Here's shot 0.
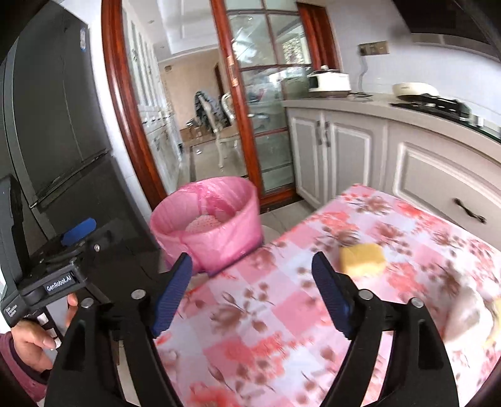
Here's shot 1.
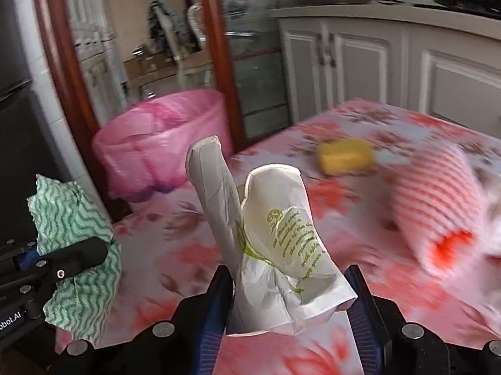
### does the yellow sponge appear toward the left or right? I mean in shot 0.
Right.

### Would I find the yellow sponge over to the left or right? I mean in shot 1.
Right.

